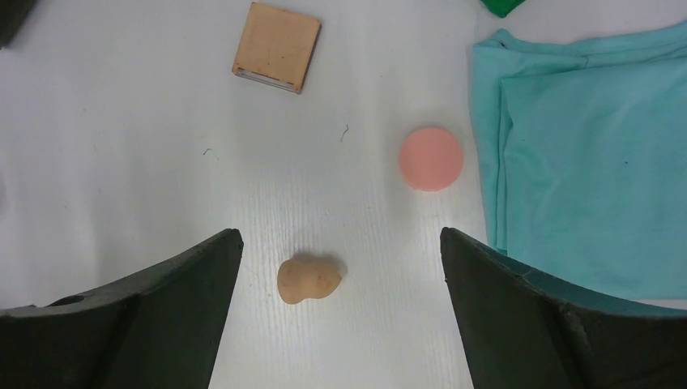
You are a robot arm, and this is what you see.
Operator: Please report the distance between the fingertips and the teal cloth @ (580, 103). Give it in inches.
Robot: 9.7 inches
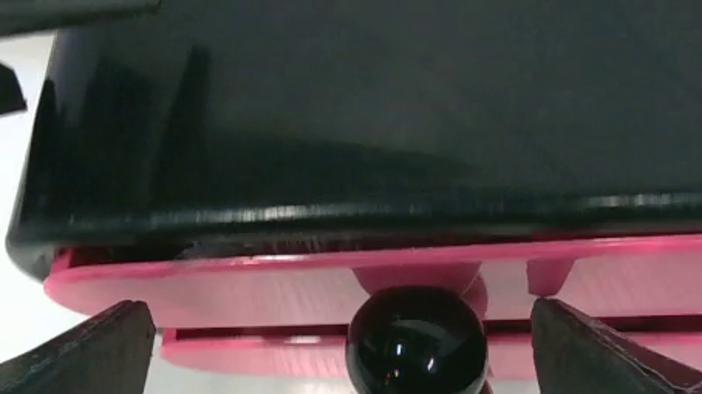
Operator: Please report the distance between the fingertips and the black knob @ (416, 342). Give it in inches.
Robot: 0.9 inches
